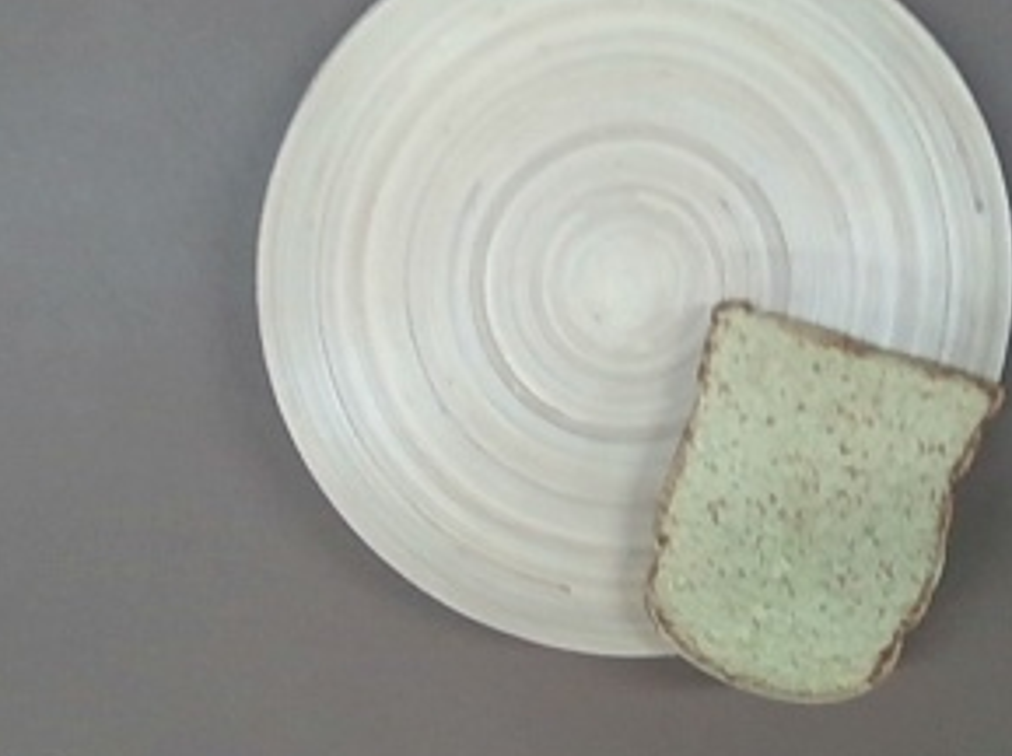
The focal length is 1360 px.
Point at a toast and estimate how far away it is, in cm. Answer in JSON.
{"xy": [824, 502], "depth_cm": 53.4}
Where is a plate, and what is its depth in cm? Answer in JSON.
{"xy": [579, 239], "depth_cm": 57.2}
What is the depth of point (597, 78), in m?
0.556
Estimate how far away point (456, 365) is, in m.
0.576
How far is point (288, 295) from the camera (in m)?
0.565
